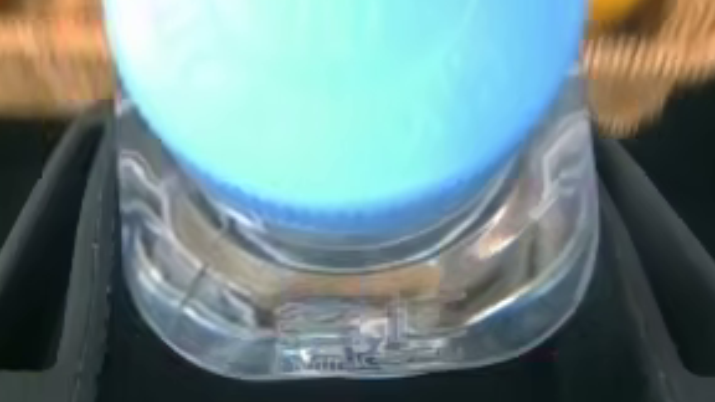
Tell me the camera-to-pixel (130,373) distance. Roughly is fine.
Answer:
About 276 mm
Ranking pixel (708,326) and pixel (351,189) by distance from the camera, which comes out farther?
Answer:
Pixel (708,326)
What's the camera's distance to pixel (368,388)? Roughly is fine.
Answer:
About 282 mm
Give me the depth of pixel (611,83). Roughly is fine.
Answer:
About 266 mm
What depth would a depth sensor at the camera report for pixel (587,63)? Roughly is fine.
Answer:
About 245 mm
